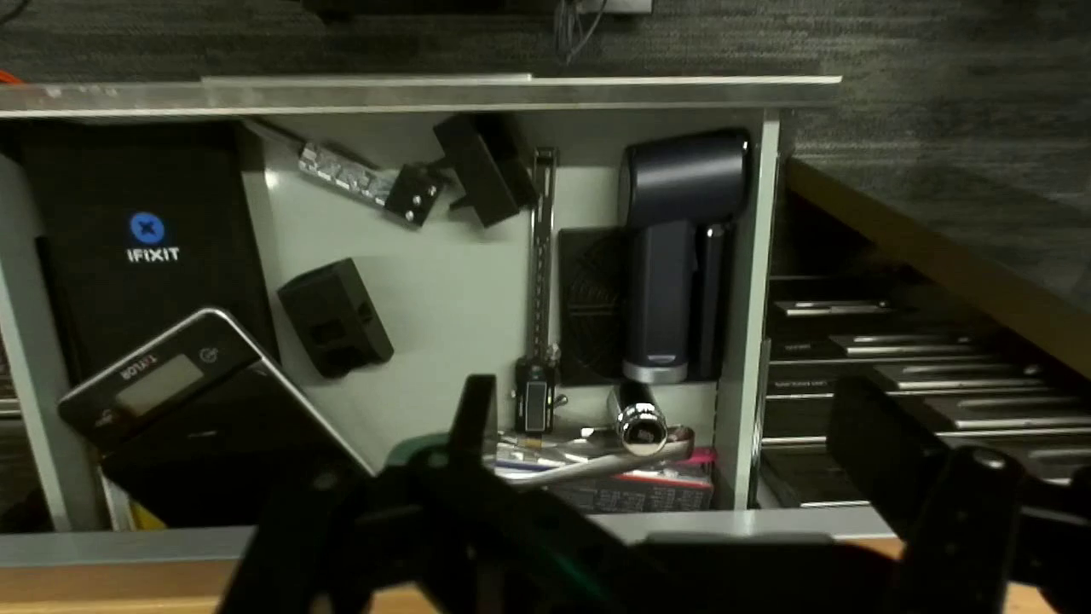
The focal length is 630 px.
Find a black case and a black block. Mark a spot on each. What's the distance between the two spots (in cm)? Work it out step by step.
Black case: pixel (149, 280), depth ≈ 43.5 cm
Black block: pixel (334, 317), depth ≈ 43.2 cm
Difference in the image plane ≈ 13.2 cm
Depth difference = 43.5 - 43.2 = 0.3 cm
Total distance = sqrt(difference in the image plane^2 + depth difference^2) = sqrt(13.2^2 + 0.3^2) = 13.2 cm
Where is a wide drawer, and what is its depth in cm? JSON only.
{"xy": [511, 95], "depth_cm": 37.2}
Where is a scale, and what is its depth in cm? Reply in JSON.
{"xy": [212, 408], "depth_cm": 45.5}
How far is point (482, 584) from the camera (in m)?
0.097
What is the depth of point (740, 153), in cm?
40.7
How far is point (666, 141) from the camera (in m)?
0.419
